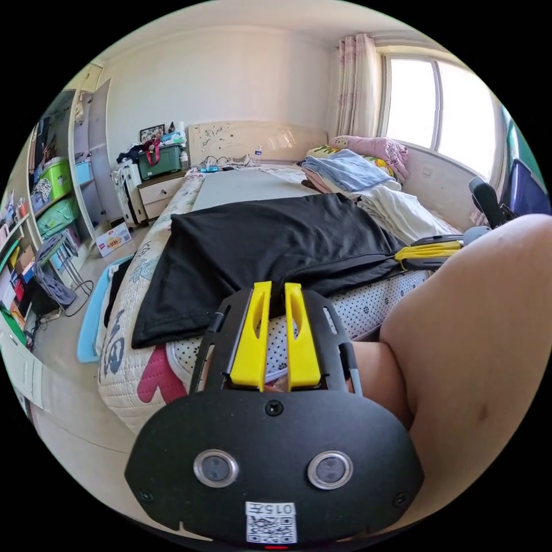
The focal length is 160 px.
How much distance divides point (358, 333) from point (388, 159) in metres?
1.900

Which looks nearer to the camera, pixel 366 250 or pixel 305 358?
pixel 305 358

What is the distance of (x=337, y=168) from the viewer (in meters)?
0.654

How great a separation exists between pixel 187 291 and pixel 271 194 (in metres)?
0.587

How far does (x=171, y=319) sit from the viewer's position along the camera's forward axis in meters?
0.175

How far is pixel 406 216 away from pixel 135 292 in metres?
0.761

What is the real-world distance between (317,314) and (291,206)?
0.431m

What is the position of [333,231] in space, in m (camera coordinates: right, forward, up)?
(0.132, 0.360, 0.118)

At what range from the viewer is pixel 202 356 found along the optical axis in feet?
0.222

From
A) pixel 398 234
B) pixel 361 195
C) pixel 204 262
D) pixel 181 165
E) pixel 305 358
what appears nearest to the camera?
pixel 305 358

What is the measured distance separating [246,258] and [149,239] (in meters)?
0.354

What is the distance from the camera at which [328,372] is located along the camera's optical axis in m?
0.062

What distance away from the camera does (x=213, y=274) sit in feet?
0.778

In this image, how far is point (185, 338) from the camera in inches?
6.44

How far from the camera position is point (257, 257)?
0.267 metres

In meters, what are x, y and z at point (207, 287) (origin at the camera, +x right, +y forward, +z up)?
(-0.103, 0.224, -0.010)

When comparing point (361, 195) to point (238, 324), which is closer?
point (238, 324)

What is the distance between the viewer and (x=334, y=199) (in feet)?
1.699

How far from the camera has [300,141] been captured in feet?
6.858

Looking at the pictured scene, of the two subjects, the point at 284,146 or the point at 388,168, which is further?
the point at 284,146

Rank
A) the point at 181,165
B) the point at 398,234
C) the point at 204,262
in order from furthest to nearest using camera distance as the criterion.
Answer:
the point at 181,165 → the point at 398,234 → the point at 204,262

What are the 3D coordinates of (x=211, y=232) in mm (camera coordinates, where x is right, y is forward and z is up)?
(-140, 314, 104)

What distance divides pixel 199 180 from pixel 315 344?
60.68 inches
